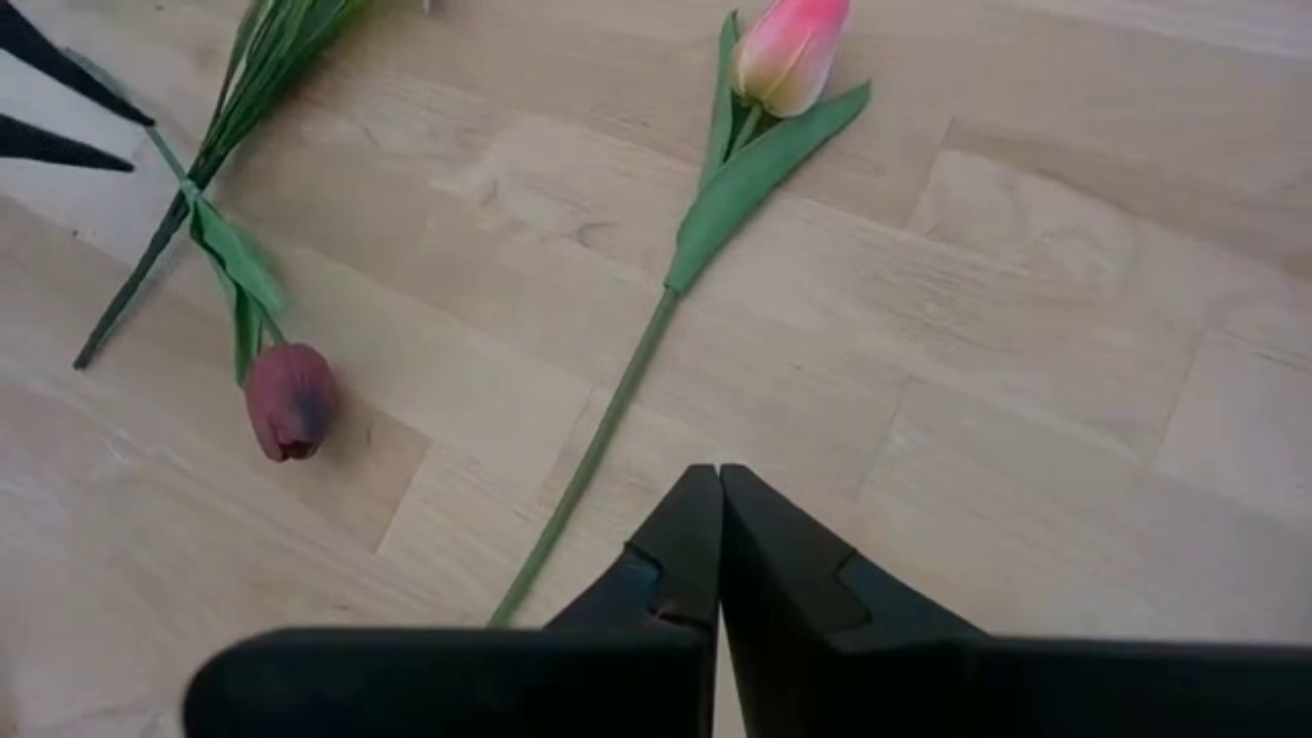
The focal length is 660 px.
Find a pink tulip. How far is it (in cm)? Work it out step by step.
Position in the image: (790, 50)
Edge pixels: (743, 35), (830, 64)
Apparent size = sqrt((830 - 743)**2 + (64 - 35)**2) = 92 px
Physical size ~ 3.1 cm
Distance from the camera = focal length * physical size / apparent size = 660 * 3.1 / 92 = 22.2 cm
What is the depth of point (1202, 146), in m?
0.210
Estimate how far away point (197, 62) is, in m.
0.353
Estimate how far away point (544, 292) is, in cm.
26.0
